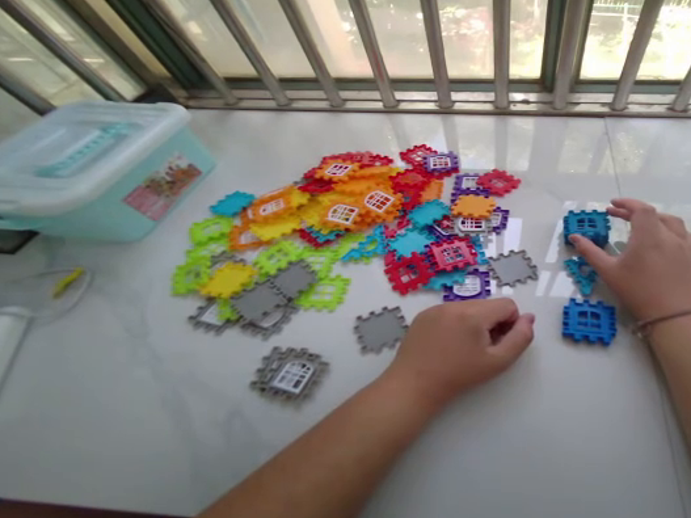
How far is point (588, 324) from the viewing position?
1.246 feet

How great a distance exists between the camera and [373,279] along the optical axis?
0.501m

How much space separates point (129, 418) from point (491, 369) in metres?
0.344

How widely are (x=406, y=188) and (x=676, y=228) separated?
1.113 feet

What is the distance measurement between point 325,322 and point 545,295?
0.786 ft

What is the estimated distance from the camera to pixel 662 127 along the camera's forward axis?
1.787 feet

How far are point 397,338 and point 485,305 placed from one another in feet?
0.381

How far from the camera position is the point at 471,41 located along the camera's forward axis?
11.213 feet

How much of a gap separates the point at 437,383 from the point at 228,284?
295mm

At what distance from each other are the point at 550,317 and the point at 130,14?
862 mm

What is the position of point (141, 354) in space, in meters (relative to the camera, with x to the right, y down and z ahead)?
(-0.194, 0.121, 0.547)

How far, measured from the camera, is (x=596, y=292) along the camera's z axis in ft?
1.296

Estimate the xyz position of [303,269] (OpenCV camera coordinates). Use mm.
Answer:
(-43, 14, 530)

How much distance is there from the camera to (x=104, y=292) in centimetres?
61.7

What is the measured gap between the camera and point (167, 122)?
59.7cm

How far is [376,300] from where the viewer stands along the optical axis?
0.484m

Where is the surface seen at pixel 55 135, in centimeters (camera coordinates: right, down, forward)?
(-35.9, -22.0, 64.7)

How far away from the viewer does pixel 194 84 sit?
2.668 ft
